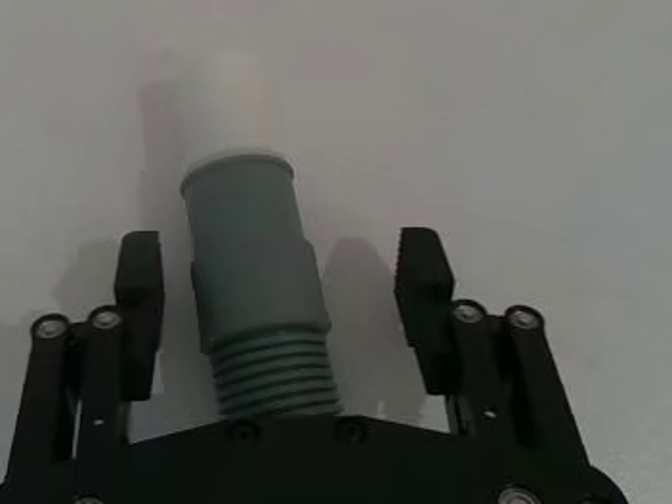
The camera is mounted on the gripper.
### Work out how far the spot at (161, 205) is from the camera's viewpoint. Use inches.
7.3 inches

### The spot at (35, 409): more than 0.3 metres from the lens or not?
no

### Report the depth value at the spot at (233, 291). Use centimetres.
15.4 centimetres

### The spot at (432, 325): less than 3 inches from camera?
no

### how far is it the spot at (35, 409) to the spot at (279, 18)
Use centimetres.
11.9 centimetres

